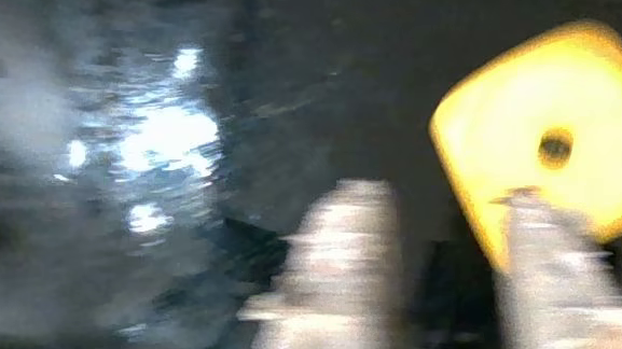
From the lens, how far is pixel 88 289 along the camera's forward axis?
26.9 cm

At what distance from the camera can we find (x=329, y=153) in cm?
24.1

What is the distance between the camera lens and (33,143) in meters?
0.278

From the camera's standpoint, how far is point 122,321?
0.264 m

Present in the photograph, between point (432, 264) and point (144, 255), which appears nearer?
point (432, 264)

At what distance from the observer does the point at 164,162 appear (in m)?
0.261

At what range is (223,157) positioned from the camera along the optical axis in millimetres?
253

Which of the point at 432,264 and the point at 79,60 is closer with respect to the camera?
the point at 432,264

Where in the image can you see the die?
[557,131]

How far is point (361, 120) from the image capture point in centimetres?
23.8

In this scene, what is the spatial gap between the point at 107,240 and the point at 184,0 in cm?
9.2

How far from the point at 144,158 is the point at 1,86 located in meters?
0.067

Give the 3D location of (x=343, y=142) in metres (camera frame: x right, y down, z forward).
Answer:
(0.011, -0.010, 0.240)

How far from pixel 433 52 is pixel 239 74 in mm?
69

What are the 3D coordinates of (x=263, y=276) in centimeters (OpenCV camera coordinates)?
(-1.7, 3.7, 24.8)

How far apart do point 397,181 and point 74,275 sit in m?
0.130

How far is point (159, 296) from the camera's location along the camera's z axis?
0.852ft
